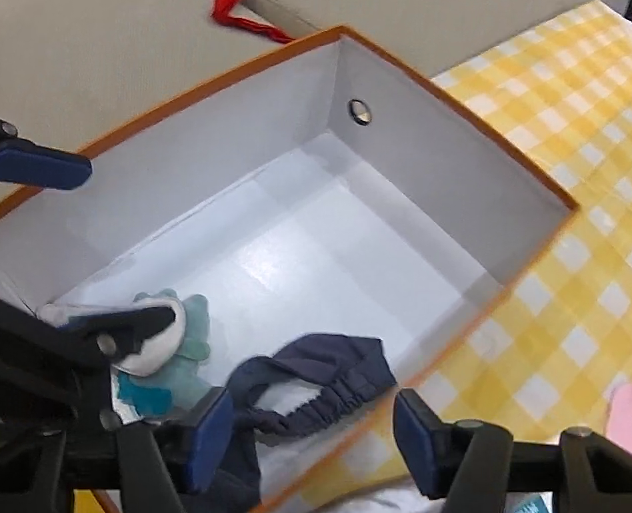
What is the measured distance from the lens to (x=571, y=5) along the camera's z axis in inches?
26.07

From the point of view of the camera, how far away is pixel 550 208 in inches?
11.25

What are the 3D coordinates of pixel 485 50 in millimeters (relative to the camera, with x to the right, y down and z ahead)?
(201, -248, 536)

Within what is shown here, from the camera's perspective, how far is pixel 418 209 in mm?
395

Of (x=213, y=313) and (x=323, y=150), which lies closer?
(x=213, y=313)

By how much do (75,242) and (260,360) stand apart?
0.14m

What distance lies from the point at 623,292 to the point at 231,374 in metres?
0.33

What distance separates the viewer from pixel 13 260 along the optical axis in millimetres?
269

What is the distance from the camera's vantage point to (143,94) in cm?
43.5

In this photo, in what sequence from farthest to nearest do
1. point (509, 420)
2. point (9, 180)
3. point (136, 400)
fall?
point (509, 420)
point (136, 400)
point (9, 180)

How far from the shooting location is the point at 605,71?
545mm

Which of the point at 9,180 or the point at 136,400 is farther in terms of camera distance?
the point at 136,400

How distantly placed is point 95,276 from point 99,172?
3.84 inches

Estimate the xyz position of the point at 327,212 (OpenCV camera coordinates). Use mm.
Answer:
(8, -34, 387)

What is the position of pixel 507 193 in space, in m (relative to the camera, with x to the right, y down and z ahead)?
(0.125, -0.042, 0.311)

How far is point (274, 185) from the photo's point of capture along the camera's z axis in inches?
15.61

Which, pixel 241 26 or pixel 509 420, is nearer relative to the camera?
pixel 509 420

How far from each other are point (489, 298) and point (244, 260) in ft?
0.60

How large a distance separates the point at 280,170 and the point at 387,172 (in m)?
0.09

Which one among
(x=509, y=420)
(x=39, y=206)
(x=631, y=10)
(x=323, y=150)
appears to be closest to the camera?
(x=39, y=206)

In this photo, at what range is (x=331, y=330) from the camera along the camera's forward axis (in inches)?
13.27

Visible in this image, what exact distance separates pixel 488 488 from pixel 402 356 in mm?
265

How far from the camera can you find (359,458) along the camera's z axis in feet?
0.96
